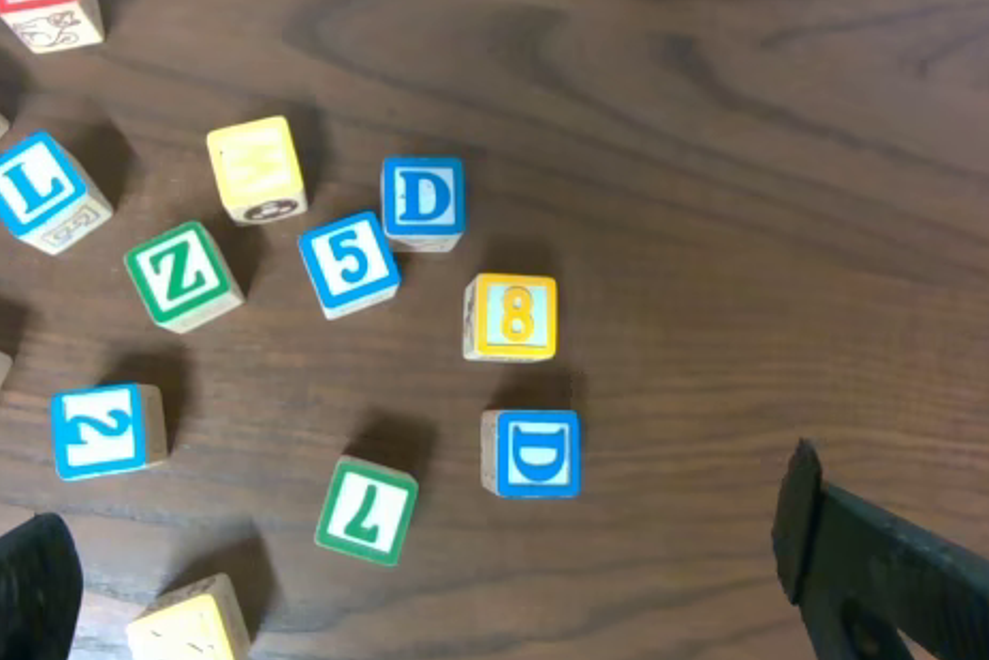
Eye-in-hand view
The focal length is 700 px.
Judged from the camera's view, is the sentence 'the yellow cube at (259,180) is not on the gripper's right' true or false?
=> True.
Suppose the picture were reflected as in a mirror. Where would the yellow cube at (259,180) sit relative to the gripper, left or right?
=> Right.
